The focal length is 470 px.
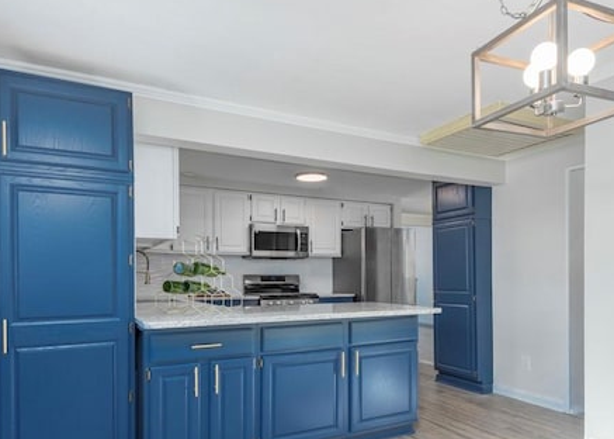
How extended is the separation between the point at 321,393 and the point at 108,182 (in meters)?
1.82

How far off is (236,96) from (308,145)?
0.65 meters

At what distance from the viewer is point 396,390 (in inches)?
130

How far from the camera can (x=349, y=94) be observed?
309cm

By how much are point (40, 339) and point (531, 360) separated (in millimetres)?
3948

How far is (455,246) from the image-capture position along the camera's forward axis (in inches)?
191

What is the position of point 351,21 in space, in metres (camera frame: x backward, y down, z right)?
(-2.24, -0.89, 0.21)

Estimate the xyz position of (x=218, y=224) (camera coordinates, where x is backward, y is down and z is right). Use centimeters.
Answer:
(-554, 7, -103)

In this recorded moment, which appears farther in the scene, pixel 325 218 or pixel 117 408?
pixel 325 218

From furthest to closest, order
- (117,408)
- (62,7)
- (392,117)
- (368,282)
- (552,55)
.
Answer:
(368,282) > (392,117) > (117,408) > (62,7) > (552,55)

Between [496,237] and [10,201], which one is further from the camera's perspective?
[496,237]

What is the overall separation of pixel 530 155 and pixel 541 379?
2.02m

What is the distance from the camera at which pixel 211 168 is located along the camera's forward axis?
504 cm

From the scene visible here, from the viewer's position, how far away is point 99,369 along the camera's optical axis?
2494mm

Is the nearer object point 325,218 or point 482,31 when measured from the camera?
point 482,31

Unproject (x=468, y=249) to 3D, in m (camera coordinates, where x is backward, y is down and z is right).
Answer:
(-4.71, 0.31, 1.61)

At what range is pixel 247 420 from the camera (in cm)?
274

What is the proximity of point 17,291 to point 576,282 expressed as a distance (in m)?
4.13

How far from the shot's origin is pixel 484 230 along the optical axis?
4726 mm

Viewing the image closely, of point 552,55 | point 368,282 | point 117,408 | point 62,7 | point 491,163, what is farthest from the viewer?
point 368,282

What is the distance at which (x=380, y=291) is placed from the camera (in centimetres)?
608

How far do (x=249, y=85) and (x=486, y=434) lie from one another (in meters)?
2.94

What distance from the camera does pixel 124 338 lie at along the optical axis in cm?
257
